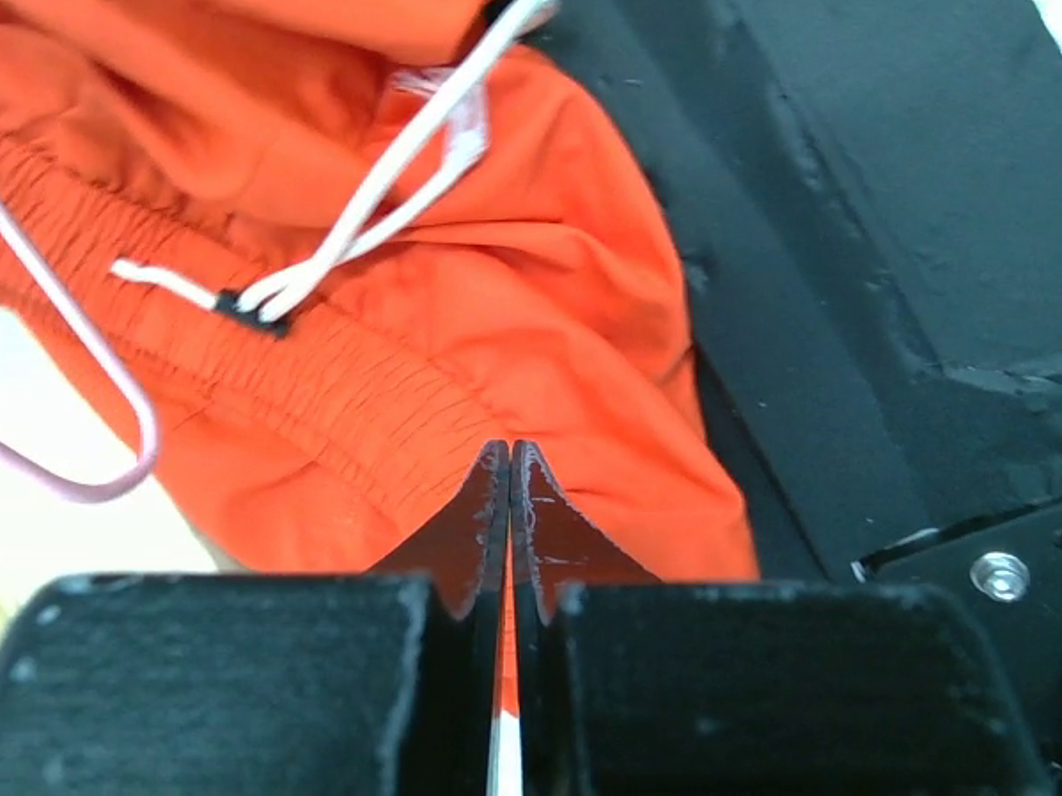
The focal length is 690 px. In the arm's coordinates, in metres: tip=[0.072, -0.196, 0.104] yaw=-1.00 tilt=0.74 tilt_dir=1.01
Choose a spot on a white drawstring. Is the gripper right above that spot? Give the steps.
White drawstring: pixel (454, 91)
Going straight down, the gripper lands at: (594, 387)
Offset right in the picture ≈ -0.029 m
Offset up in the picture ≈ 0.083 m
Picture right, in the arm's axes = (cos(yaw), sin(yaw)) = (cos(-1.00), sin(-1.00)) = (0.540, -0.841)
Picture up, in the arm's axes = (-sin(yaw), cos(yaw)) = (0.841, 0.540)
Move = offset right * picture right + offset up * picture up = -0.029 * (0.540, -0.841) + 0.083 * (0.841, 0.540) = (0.054, 0.069) m
Goal = tip + move = (0.072, -0.196) + (0.054, 0.069) = (0.126, -0.127) m
Distance to move = sqrt(0.054^2 + 0.069^2) = 0.088 m
Lined up (within 0.02 m)? 0.088 >= 0.02, so no
